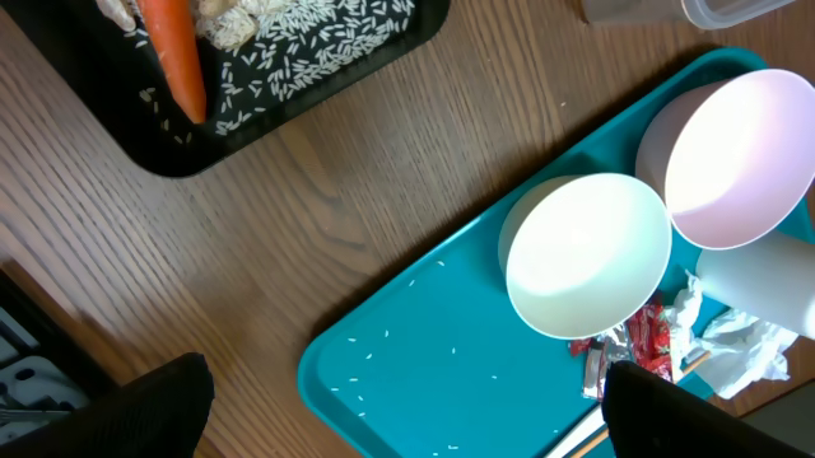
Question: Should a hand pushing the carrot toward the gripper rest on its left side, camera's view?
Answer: yes

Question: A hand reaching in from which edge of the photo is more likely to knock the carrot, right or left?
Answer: left

